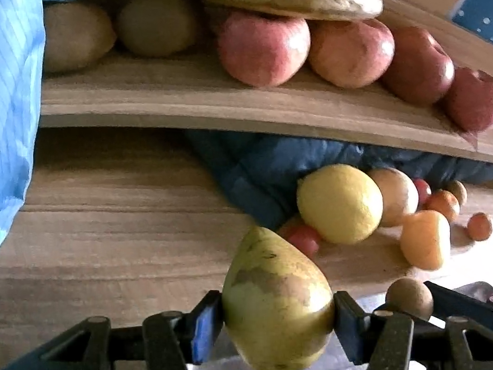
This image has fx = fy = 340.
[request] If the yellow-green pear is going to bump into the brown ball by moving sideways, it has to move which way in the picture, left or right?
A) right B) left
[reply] A
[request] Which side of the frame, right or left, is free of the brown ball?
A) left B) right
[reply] A
